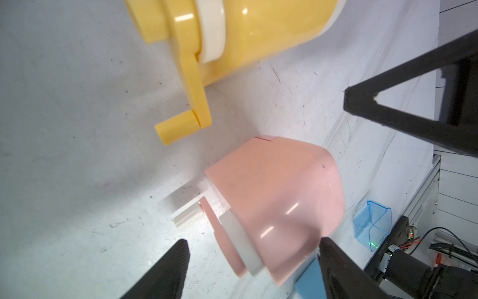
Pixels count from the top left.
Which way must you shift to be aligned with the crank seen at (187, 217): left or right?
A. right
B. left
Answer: B
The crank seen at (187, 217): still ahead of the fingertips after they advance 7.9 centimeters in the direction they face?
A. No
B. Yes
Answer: A
